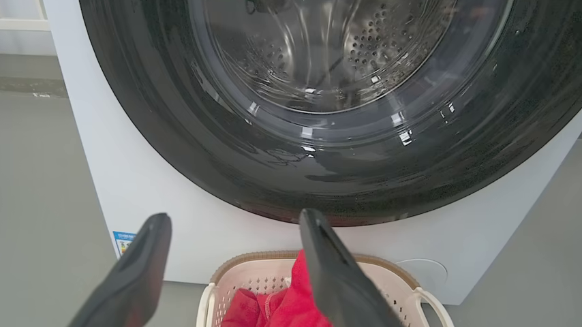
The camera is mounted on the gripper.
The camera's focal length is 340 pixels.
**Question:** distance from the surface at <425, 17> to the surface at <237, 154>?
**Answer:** 23.2 cm.

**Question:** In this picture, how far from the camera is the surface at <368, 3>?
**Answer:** 33.0 cm.

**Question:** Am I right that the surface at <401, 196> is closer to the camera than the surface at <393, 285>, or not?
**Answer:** Yes.

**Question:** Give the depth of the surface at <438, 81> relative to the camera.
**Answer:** 37.4 cm.

